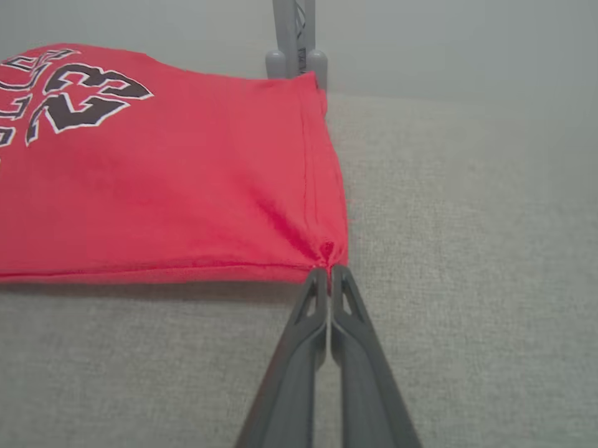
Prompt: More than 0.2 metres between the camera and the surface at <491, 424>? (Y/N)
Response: N.

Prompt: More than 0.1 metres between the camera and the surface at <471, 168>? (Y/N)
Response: Y.

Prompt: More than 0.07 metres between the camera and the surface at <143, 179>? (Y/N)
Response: Y.

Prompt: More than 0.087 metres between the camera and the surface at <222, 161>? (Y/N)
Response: Y.

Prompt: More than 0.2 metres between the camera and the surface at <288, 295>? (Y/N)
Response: N.

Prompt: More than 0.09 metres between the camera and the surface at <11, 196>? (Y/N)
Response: Y.

